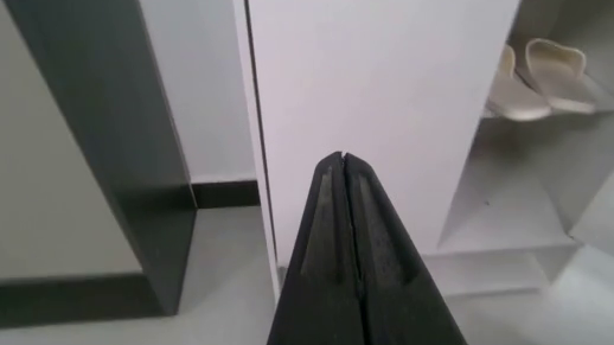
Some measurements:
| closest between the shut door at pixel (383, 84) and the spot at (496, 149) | The shut door at pixel (383, 84) |
